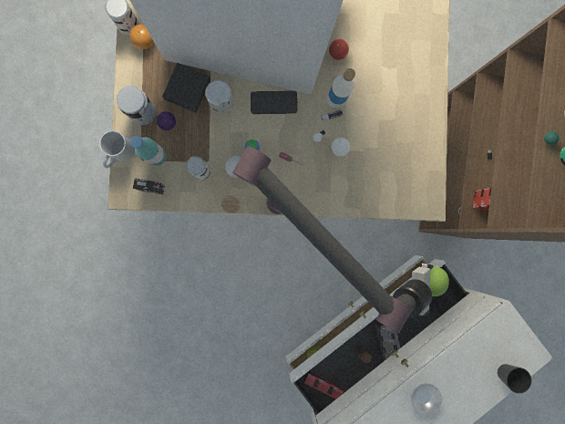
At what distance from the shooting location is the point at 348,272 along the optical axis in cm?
92.3

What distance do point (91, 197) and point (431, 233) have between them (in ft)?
5.722

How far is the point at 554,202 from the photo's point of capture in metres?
1.417

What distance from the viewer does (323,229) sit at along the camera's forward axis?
914 millimetres

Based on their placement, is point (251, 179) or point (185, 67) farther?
point (185, 67)

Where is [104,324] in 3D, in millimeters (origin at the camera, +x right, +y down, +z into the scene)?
(-889, 560, 2326)

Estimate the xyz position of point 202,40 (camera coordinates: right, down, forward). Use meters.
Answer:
(-0.208, -0.446, 1.214)

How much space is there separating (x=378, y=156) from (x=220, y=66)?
55.6 cm

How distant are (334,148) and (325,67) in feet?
0.875

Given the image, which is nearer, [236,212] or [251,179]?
[251,179]

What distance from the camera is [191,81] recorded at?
4.634ft

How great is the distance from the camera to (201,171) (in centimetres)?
130.5

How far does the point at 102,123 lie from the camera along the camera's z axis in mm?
2366

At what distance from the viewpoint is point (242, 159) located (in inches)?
34.66

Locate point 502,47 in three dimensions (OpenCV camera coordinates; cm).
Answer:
(116.5, -86.8, 246.3)

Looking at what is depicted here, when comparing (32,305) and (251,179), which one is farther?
(32,305)

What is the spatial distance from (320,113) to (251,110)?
0.701ft

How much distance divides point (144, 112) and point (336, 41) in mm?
612

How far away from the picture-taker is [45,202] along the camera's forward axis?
2339 mm

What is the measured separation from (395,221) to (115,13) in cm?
163.3

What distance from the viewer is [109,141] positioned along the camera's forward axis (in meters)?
1.396

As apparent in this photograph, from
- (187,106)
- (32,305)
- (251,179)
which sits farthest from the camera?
(32,305)

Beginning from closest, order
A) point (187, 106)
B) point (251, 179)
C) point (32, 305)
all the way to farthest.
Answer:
point (251, 179), point (187, 106), point (32, 305)
